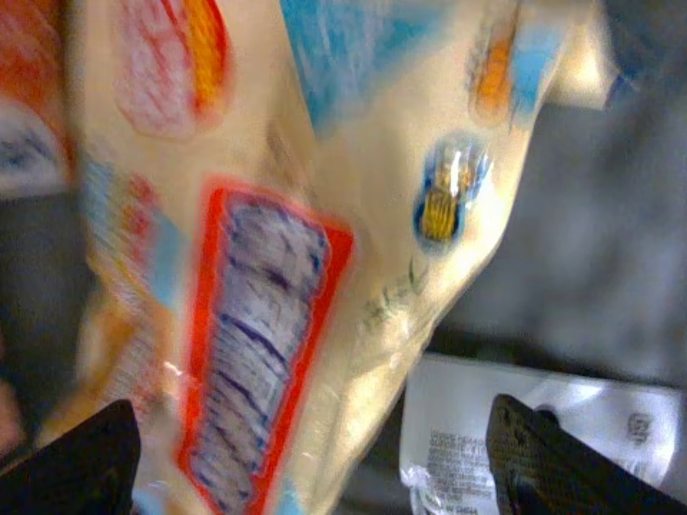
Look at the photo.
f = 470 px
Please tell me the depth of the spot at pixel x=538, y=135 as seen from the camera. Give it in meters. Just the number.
0.125
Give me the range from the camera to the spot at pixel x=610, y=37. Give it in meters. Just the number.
0.116
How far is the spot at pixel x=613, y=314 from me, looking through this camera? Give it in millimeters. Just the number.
137
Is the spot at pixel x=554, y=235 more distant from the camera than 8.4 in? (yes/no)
No.
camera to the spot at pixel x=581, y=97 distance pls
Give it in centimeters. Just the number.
12.1
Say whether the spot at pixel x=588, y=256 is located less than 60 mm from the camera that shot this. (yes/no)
No.
